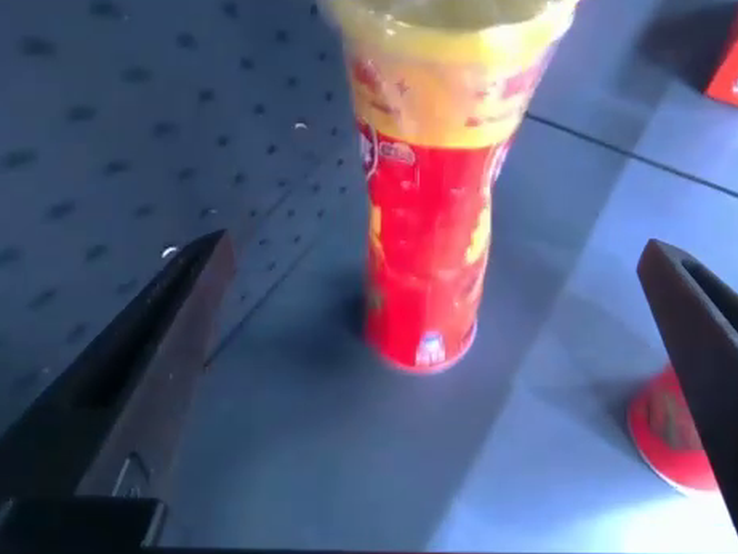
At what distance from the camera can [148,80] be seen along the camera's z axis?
0.632ft

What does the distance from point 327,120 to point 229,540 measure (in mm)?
223

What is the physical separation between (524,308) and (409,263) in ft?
0.445

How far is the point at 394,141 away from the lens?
159 millimetres

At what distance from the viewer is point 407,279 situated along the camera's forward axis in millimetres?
217

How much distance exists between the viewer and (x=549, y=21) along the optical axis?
0.430 feet

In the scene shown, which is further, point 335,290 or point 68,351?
point 335,290

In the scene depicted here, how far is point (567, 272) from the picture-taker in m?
0.329

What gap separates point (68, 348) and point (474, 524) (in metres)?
0.198

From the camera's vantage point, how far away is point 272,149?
269 mm

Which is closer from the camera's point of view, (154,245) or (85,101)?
(85,101)

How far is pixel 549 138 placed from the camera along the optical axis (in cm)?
38.4

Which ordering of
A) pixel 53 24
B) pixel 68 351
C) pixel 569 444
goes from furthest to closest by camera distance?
pixel 569 444, pixel 68 351, pixel 53 24

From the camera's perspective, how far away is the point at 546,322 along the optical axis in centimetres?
30.8

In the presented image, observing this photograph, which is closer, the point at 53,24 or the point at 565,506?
the point at 53,24

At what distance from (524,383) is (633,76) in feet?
0.949

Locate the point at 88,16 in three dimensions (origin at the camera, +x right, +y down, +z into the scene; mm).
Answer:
(-87, -81, 165)

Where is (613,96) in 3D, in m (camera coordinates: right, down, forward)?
(0.195, -0.143, 0.402)

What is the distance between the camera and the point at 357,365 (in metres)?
0.295

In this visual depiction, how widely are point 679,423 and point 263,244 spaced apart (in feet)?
0.753

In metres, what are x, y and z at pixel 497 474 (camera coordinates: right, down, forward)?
(0.066, 0.101, 0.259)

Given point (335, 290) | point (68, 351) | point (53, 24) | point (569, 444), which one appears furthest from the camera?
point (335, 290)

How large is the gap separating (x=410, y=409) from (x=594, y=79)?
312 mm
